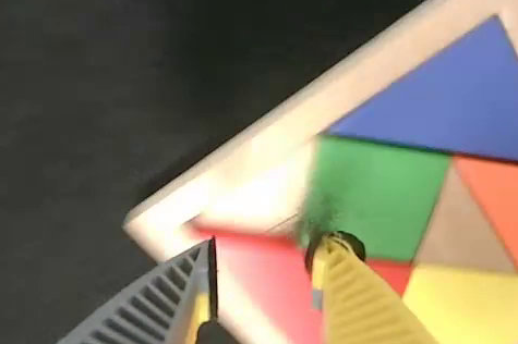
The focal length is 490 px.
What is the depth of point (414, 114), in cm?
12.2
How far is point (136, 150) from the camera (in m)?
0.131
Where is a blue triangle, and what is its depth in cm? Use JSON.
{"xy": [468, 102], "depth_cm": 12.0}
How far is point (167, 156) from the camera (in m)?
0.133
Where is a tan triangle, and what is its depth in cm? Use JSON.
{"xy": [459, 238], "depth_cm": 14.2}
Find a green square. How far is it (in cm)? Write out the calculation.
Location: (374, 192)
Endpoints: (309, 186), (431, 210)
Apparent size = sqrt((431 - 309)^2 + (210 - 186)^2) = 124 px
Actual size ≈ 3.4 cm
Depth = focal length * actual size / apparent size = 490 * 3.4 / 124 = 13.4 cm
